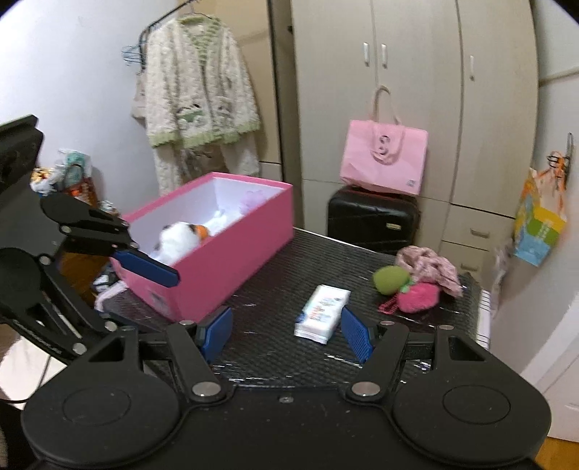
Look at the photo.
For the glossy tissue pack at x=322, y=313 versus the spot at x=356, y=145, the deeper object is the spot at x=356, y=145.
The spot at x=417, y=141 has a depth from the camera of 86 centimetres.
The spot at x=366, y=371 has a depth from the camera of 6 centimetres.
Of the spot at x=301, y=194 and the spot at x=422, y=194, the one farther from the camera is the spot at x=301, y=194.
